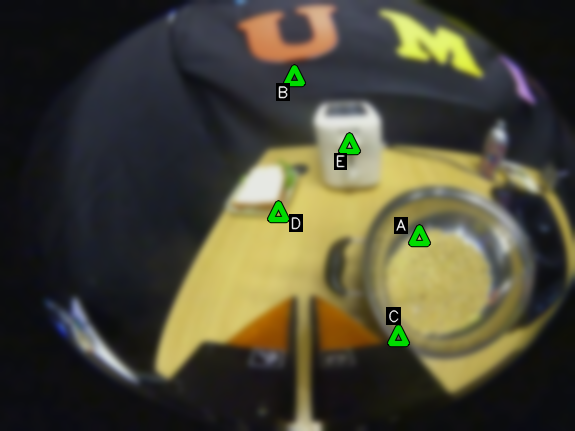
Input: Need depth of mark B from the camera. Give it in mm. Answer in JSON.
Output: {"value_mm": 421}
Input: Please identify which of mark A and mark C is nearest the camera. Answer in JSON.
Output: {"value": "mark C"}
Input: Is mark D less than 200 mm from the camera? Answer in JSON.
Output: {"value": false}
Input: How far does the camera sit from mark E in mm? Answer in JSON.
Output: {"value_mm": 279}
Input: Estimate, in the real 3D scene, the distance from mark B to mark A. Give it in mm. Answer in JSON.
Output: {"value_mm": 573}
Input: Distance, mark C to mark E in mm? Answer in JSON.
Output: {"value_mm": 304}
